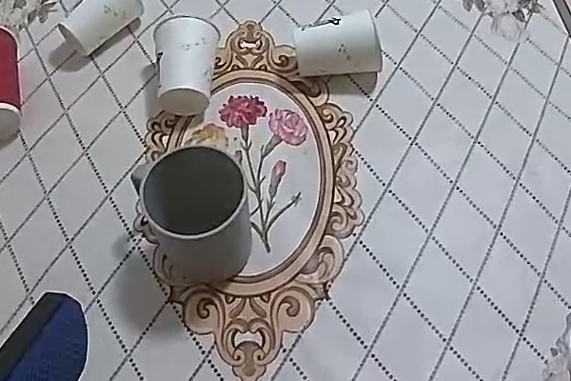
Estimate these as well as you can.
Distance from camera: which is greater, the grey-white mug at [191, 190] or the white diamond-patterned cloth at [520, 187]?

The white diamond-patterned cloth is the farther one.

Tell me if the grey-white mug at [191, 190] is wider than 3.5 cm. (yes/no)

Yes.

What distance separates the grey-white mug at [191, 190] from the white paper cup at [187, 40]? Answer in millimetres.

Estimated: 198 mm.

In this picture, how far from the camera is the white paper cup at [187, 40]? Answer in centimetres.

That's 60.2 cm.

